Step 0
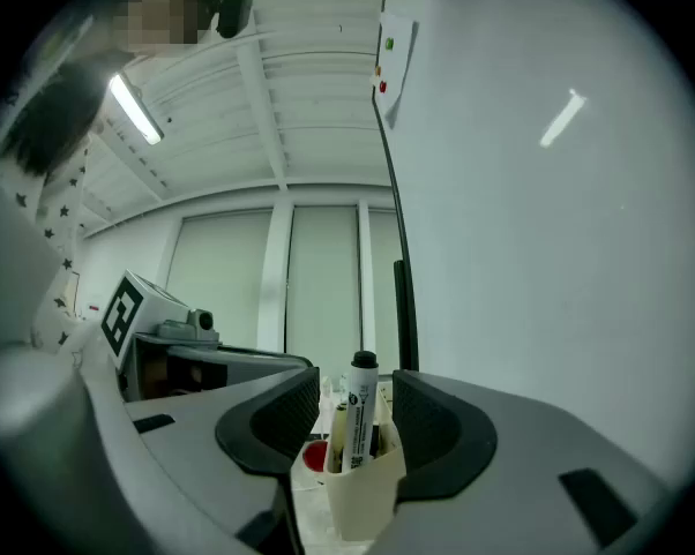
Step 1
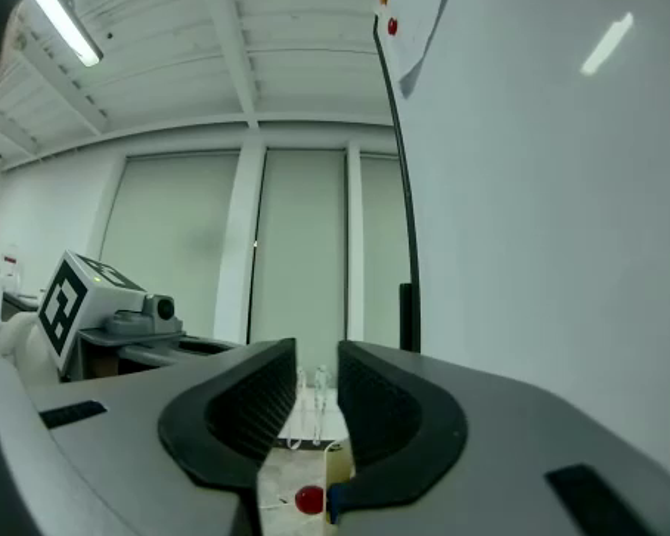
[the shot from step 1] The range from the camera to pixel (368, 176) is 192 cm.
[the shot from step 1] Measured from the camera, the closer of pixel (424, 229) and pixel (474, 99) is pixel (474, 99).
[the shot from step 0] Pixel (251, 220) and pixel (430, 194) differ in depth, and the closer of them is pixel (430, 194).
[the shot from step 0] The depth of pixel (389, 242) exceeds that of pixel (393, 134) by 170 cm.
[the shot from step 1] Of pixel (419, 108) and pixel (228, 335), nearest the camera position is pixel (419, 108).
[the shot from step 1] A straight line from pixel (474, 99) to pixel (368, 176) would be 194 cm long.
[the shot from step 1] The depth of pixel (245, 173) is 167 cm.
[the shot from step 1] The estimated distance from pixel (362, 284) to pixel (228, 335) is 111 cm.
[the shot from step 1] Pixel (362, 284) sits 178 cm from the camera.
